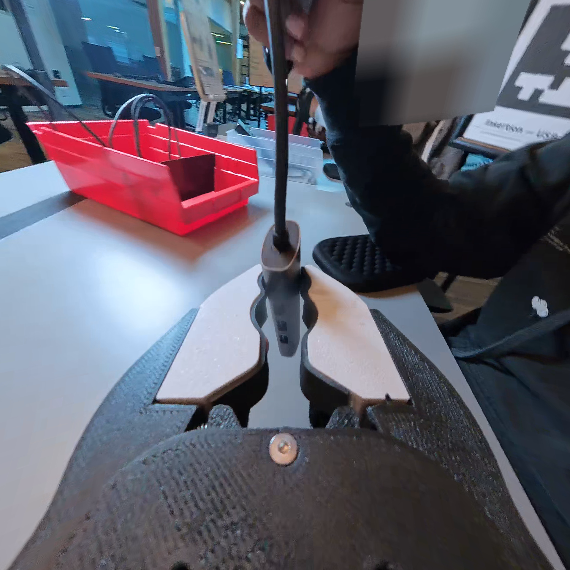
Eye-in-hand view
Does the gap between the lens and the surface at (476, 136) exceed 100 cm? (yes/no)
No

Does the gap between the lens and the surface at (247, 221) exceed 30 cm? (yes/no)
Yes

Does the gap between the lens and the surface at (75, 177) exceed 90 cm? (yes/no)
No

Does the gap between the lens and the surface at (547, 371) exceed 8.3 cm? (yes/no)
Yes

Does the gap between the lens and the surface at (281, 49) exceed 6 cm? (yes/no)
Yes

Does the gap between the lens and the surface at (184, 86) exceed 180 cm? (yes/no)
Yes

